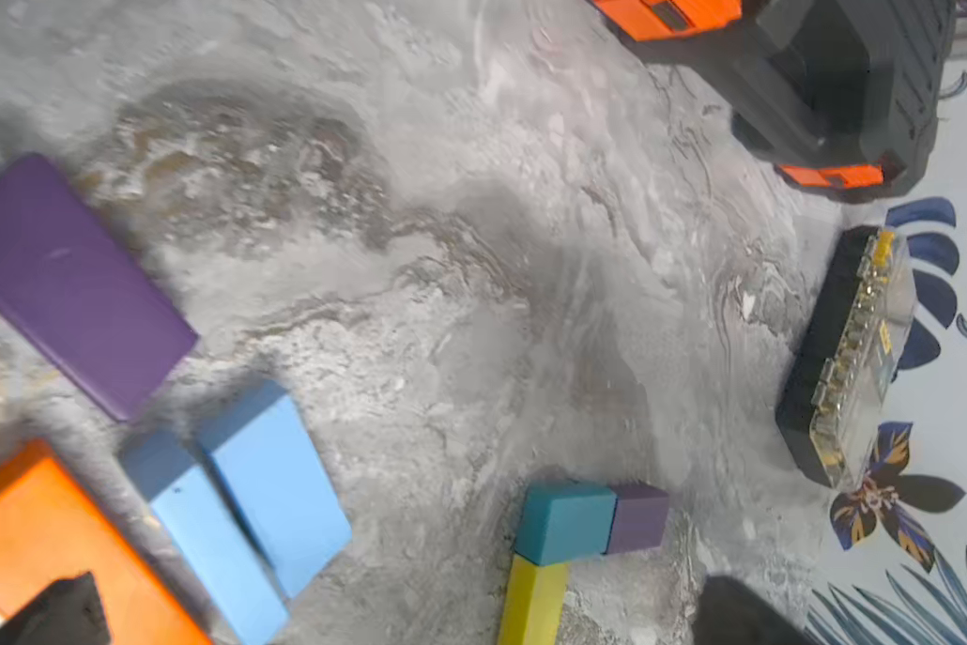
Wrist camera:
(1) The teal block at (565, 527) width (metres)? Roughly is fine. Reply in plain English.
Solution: Looks like 0.03 m.
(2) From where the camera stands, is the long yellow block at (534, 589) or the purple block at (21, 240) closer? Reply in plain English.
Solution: The nearer one is the purple block.
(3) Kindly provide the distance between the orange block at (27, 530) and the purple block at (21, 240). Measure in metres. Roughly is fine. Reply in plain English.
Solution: The distance is about 0.07 m.
